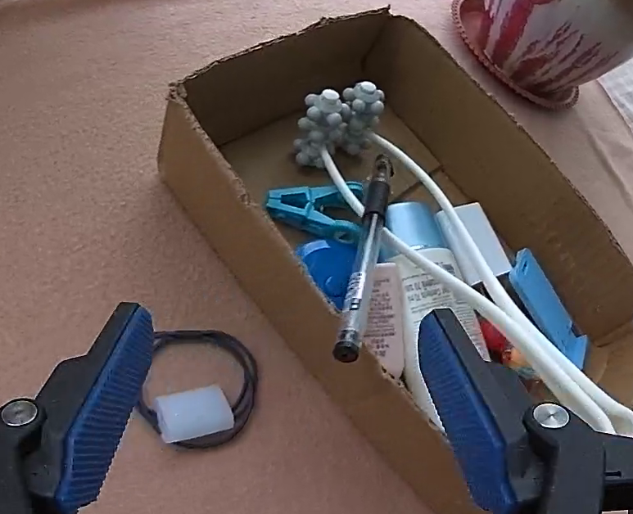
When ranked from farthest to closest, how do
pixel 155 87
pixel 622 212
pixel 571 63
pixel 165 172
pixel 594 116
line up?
pixel 594 116
pixel 622 212
pixel 571 63
pixel 155 87
pixel 165 172

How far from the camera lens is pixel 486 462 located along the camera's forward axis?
78 mm

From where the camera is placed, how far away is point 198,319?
233 mm

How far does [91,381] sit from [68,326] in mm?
142

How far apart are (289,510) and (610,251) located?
0.225 metres

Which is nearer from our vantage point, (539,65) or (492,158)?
(492,158)

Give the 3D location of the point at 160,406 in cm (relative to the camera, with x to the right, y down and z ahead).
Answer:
(-6.3, 6.4, 19.9)

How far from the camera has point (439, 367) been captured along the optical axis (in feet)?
0.347

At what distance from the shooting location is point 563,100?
0.426 meters

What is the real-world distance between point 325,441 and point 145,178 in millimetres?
160

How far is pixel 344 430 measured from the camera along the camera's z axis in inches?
9.21

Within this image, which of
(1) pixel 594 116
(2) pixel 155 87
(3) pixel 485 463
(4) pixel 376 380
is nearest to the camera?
(3) pixel 485 463

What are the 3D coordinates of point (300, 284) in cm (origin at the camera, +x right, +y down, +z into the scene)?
(-0.6, 1.0, 19.1)

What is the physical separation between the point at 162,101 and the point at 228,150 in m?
0.051

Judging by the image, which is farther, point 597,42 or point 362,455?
point 597,42

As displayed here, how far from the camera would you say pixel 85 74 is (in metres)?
0.265

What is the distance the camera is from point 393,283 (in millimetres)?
231

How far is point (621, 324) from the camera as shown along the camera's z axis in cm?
27.7

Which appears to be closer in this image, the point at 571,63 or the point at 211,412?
the point at 211,412

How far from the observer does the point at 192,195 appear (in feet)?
0.750

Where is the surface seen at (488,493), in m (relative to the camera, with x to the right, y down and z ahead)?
(0.028, 0.040, 0.074)

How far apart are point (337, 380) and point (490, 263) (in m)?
0.113

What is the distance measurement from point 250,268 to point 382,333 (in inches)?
2.53
